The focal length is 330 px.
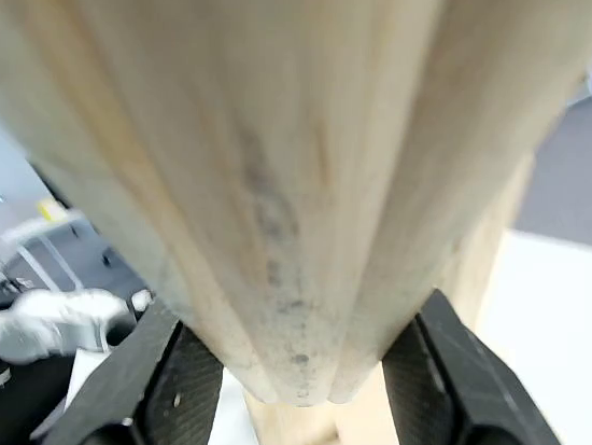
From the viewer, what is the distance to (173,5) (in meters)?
0.033

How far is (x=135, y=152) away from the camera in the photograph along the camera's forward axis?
4.1 centimetres

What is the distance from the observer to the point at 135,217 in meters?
0.047

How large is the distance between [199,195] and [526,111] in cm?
4.0

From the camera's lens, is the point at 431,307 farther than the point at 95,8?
Yes

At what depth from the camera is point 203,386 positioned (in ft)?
0.226

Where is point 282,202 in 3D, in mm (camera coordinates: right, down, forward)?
(-2, -3, 44)

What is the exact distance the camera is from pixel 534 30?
0.111ft

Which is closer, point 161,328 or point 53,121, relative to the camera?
point 53,121

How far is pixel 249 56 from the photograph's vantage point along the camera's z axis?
35mm

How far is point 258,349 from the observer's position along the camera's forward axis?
0.069 metres

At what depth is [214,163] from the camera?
0.041 meters

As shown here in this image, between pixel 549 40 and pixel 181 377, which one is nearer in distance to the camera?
pixel 549 40

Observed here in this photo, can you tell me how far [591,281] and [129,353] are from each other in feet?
1.503

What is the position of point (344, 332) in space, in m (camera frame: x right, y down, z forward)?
(0.010, 0.022, 0.063)

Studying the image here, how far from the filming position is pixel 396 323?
0.211ft

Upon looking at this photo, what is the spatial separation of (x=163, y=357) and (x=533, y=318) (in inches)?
15.43

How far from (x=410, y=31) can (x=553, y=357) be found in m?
0.366

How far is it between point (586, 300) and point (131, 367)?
433 millimetres

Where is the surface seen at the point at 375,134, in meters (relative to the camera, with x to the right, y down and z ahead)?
(0.009, -0.010, 0.039)

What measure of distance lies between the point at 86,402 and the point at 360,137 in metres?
0.061
